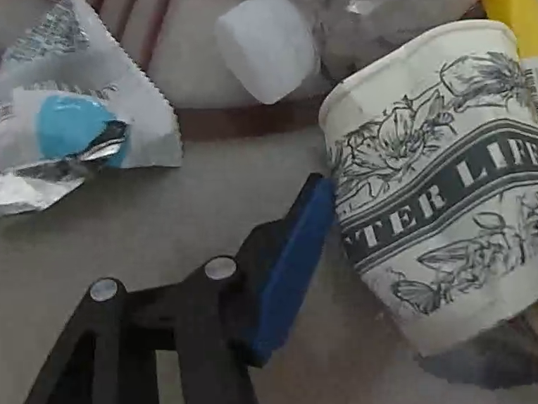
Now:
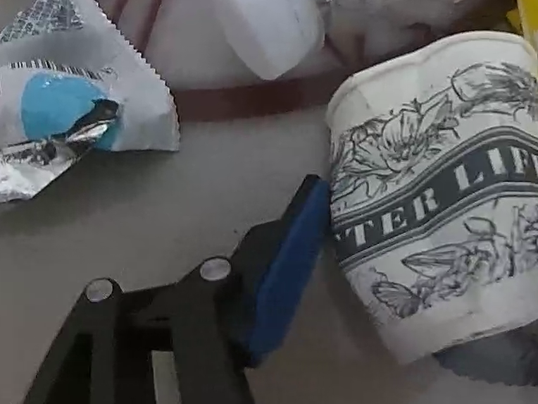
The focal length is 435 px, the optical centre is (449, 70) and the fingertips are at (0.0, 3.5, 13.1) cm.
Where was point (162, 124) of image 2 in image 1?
[166, 142]
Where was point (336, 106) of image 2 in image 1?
[328, 110]
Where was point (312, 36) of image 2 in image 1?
[308, 64]
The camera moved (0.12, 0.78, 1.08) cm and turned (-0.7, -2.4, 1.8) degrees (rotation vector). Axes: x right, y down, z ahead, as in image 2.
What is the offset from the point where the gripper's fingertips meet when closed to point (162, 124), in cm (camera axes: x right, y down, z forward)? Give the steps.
Same point in image 1: (166, 142)
Lens distortion: large, but it has little effect on this depth
With the camera's turn undone = (166, 142) rotated by (0.7, 2.4, -1.8) degrees = (194, 143)
Disparity in x = 194 - 162 = 32 px
Pixels from centre = 194 - 449 = -255 px
Depth = (focal length * move right - pixels from centre * move ahead) / disparity = (435 * 0.12 - (-255) * 1.08) / 32 = (52.2 - (-275.4)) / 32 = 327.6 / 32 = 10.2 cm
Right of the camera ≈ -8.0 cm
Down from the camera ≈ 1.5 cm
From the fingertips = (right, down, depth) - fingertips = (-8.0, 1.5, 10.2) - (0.0, 3.5, 13.1) = (-8.0, -2.0, -2.9) cm
Would closing now pinch that exact spot? no
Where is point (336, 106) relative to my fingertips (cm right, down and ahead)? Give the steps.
Same point in image 1: (328, 110)
Lens distortion: too large to triangulate
Estimated depth ≈ 12.7 cm
Right of the camera = (x - centre x) * depth / focal length = (336 - 449) * 12.7 / 435 = -3.3 cm
Down from the camera = (y - centre y) * depth / focal length = (106 - 70) * 12.7 / 435 = 1.1 cm
From the fingertips = (right, down, depth) - fingertips = (-3.3, 1.1, 12.7) - (0.0, 3.5, 13.1) = (-3.3, -2.4, -0.4) cm
Would closing now pinch that exact spot? no
